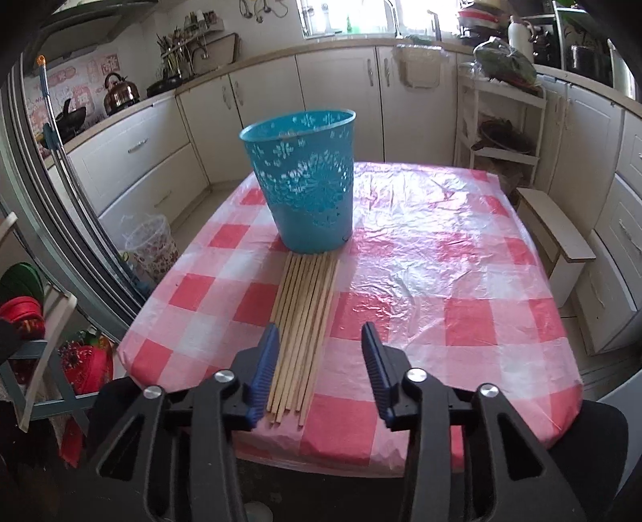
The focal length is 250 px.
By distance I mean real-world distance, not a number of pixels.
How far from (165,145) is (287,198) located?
131.1 centimetres

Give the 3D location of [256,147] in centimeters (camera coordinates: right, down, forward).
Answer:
(-6.3, -11.7, 21.2)

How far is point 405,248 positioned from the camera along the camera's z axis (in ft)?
0.982

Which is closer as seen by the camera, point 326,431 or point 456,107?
point 326,431

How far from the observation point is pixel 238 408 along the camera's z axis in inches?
2.55

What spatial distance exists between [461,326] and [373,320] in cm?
9.1

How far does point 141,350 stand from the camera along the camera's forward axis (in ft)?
0.762

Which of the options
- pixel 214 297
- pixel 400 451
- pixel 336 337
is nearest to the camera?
pixel 400 451

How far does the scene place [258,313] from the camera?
0.261m

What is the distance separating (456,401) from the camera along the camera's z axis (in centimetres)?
6.5

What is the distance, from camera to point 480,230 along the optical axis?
300mm

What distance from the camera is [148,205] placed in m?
1.012

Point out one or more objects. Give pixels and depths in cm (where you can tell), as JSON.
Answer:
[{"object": "low wooden stool", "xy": [558, 237]}, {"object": "red-and-white checked table", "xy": [441, 321], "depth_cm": 21.8}, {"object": "blue perforated basket", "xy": [305, 185], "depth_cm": 23.7}]

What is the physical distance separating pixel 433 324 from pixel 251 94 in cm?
132.1

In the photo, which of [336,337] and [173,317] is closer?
[336,337]

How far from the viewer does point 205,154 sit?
51.61 inches

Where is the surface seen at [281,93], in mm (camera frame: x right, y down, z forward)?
(-199, -874, 989)

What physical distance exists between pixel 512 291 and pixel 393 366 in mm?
234
